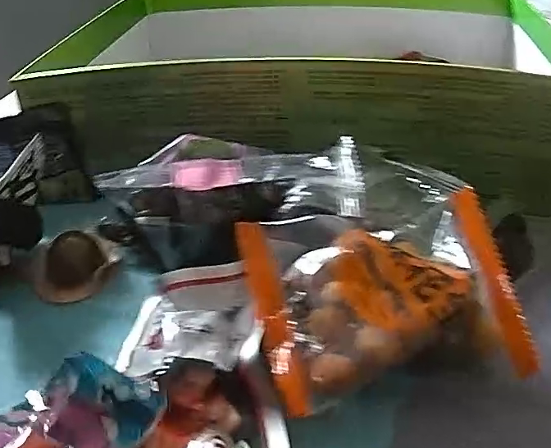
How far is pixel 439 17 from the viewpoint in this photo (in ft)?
1.373

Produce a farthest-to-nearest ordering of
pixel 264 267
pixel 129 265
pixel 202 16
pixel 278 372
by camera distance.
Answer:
pixel 202 16 > pixel 129 265 > pixel 264 267 > pixel 278 372

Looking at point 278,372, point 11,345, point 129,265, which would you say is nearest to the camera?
point 278,372

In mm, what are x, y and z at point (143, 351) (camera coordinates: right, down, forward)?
(-41, 40, 185)

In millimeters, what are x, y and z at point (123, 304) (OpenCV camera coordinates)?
(-59, 30, 231)

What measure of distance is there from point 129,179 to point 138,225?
0.067ft

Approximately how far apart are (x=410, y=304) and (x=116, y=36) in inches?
11.99

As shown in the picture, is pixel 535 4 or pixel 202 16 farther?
pixel 535 4

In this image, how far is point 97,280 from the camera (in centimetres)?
24.4

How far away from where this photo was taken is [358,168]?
0.733ft

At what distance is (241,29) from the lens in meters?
0.447

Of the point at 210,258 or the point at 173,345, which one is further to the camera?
the point at 210,258

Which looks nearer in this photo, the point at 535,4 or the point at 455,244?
the point at 455,244

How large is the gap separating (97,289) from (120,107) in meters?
0.088

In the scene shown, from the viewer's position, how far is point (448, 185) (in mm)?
226

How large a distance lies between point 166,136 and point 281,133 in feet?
0.176

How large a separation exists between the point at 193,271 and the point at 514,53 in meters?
0.311

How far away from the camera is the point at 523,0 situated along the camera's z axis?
369mm

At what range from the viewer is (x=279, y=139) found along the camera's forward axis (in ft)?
0.892

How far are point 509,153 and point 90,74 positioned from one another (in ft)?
0.622

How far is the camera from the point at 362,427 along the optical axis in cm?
17.6

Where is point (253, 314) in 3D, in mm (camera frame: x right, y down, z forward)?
(-7, 28, 189)

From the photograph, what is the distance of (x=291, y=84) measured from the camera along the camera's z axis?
0.843 ft
